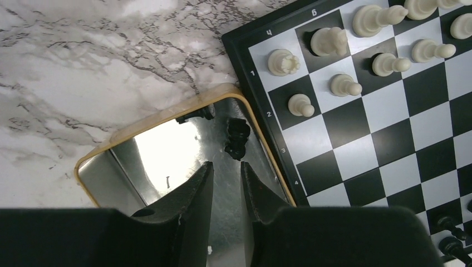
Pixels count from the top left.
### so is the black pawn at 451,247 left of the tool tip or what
no

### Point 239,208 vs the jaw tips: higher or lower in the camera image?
lower

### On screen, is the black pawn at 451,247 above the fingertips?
no

